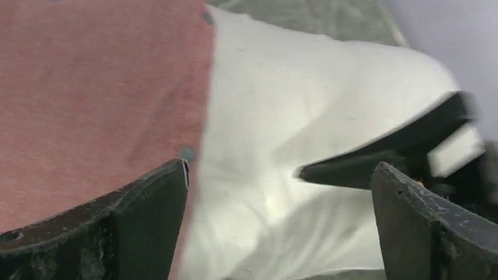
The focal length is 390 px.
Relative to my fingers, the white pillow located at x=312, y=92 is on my right.
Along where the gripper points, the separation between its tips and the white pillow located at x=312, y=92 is 17.2 cm.
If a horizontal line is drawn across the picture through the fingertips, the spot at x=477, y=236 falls below it.
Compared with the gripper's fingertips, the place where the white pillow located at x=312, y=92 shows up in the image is higher.
